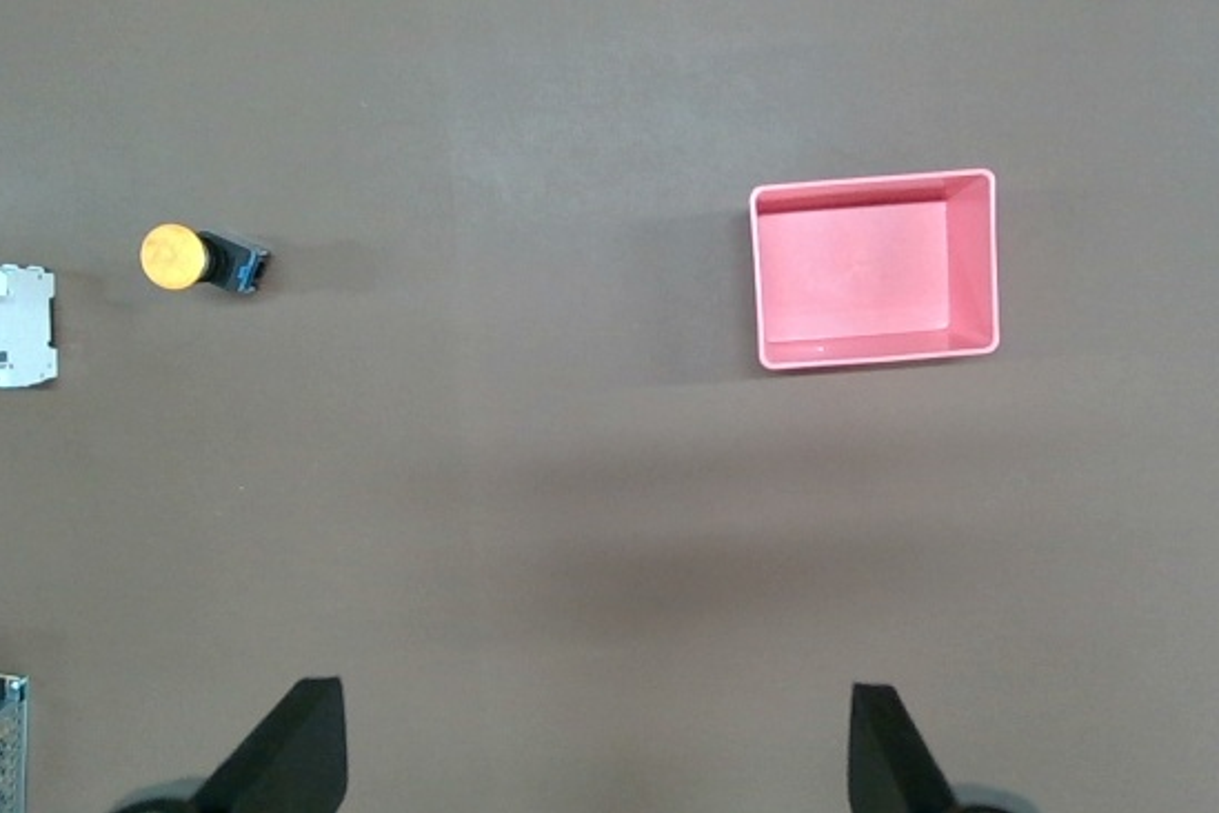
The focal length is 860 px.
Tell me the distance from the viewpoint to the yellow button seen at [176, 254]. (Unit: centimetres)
51 centimetres
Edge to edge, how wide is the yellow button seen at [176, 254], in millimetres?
39 millimetres
